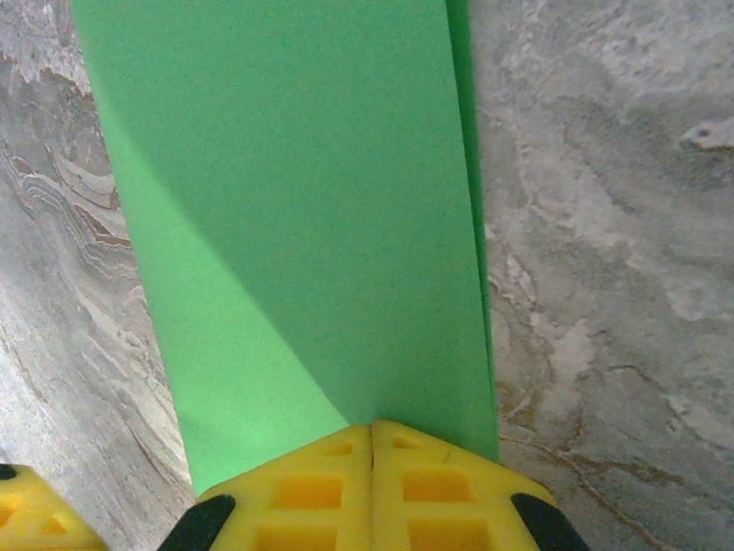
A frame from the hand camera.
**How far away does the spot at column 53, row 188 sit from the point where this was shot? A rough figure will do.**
Its depth is about 16 centimeters.

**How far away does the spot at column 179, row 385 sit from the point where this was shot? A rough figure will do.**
Its depth is about 13 centimeters.

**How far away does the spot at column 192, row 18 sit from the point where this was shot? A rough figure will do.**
Its depth is about 10 centimeters.

